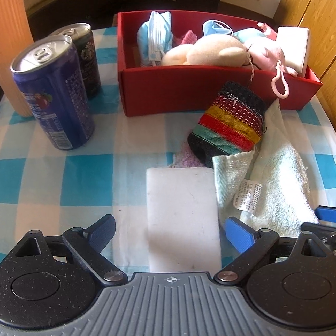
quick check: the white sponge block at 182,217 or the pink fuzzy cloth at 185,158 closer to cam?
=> The white sponge block.
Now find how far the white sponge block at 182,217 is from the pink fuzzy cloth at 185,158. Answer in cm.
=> 7.2cm.
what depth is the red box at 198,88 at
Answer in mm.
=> 191mm.
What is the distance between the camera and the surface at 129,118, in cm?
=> 21.5cm.
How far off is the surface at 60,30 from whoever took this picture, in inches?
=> 6.1in.
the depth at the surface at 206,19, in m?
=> 0.256m.
